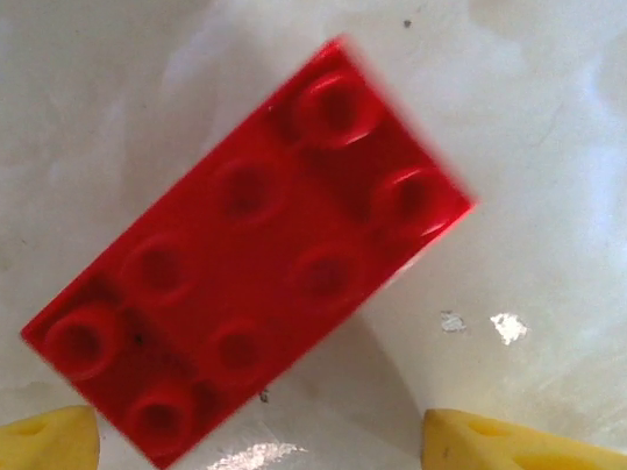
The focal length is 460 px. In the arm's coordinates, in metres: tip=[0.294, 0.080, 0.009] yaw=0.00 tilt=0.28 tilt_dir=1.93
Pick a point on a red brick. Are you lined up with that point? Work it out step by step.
Red brick: pixel (246, 251)
Where the gripper would land: (258, 423)
Gap right in the picture ≈ 0.001 m
Gap up in the picture ≈ 0.041 m
Picture right, in the arm's axes = (cos(yaw), sin(yaw)) = (cos(0.00), sin(0.00)) = (1.000, 0.000)
Picture up, in the arm's axes = (-sin(yaw), cos(yaw)) = (0.000, 1.000)
Move = gap right * picture right + gap up * picture up = 0.001 * (1.000, 0.000) + 0.041 * (0.000, 1.000) = (0.001, 0.041) m
New position = tip + move = (0.294, 0.080) + (0.001, 0.041) = (0.295, 0.121) m
Length of the move = sqrt(0.001^2 + 0.041^2) = 0.041 m
Lined up (within 0.02 m)? 0.041 >= 0.02, so no
